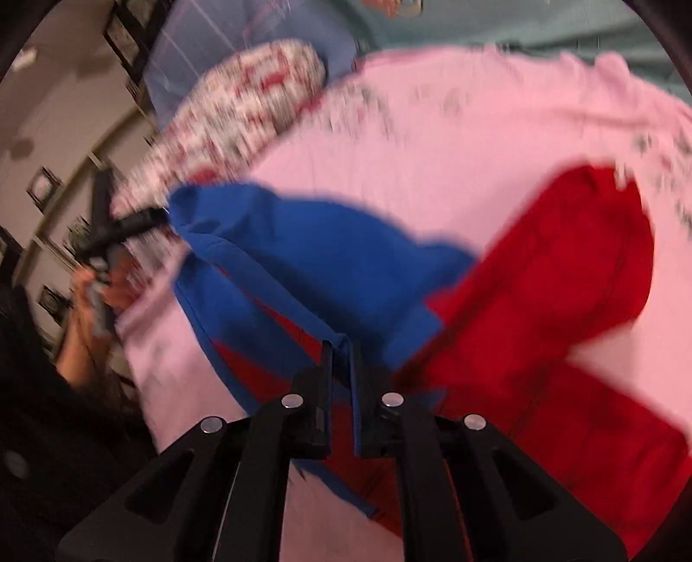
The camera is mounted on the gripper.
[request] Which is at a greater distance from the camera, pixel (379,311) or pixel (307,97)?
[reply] Pixel (307,97).
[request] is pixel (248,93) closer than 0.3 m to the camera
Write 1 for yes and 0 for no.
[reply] 0
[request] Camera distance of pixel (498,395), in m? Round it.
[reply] 0.11 m.
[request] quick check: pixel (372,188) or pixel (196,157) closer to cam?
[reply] Pixel (372,188).
